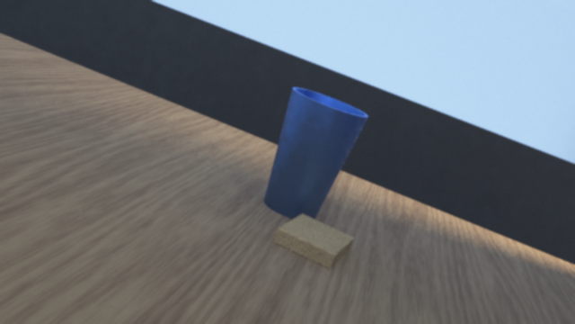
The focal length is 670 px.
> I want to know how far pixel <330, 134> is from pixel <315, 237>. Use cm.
9.9
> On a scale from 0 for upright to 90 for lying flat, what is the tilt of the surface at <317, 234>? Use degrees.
90
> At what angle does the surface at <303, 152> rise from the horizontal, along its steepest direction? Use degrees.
84
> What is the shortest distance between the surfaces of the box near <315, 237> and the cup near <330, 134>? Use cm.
1.5
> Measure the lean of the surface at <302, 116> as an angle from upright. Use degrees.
6
